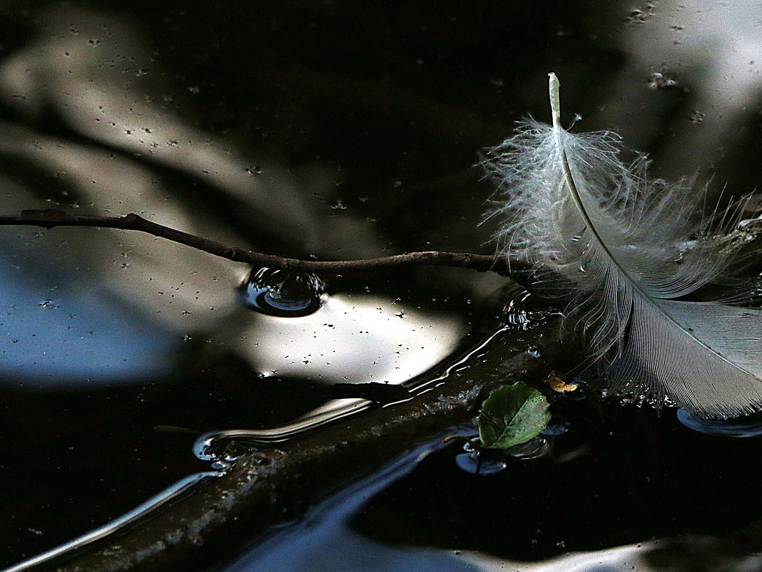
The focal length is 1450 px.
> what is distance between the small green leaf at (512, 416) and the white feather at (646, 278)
I get 0.043m.
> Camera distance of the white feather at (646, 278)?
Roughly 0.285m.
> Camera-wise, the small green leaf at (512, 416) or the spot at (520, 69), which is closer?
The small green leaf at (512, 416) is nearer.
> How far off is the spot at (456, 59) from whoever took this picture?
Approximately 0.343m.
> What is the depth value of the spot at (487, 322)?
Around 0.289m.
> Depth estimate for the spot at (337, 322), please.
That's 0.288m.
